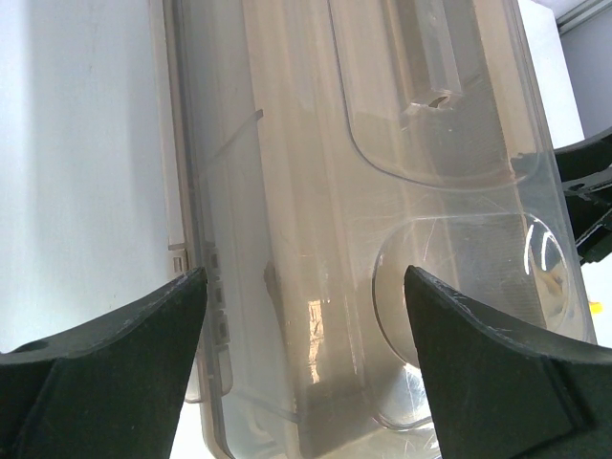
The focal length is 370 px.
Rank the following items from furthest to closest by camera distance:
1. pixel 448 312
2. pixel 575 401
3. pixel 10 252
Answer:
pixel 10 252 > pixel 448 312 > pixel 575 401

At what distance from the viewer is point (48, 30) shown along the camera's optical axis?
293mm

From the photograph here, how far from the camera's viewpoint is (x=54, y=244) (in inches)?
10.62

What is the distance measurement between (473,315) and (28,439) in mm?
96

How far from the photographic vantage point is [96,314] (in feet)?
0.90

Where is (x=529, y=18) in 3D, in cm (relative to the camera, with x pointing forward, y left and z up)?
(68.0, -40.5, 39.3)

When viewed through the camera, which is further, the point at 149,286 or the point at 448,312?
the point at 149,286

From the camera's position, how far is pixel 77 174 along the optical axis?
0.936 ft

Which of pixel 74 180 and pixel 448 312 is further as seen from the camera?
pixel 74 180

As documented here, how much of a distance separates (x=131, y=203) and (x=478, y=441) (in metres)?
0.29

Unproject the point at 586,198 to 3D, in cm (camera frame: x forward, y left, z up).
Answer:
(25.5, -19.1, 2.4)

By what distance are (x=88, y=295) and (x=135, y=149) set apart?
0.398 feet

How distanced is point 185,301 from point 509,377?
9.9 centimetres

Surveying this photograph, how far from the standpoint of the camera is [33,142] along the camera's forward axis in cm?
27.5

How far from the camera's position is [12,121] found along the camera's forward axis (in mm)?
272

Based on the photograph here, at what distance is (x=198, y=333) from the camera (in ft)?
0.47

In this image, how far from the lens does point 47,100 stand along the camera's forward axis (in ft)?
0.93
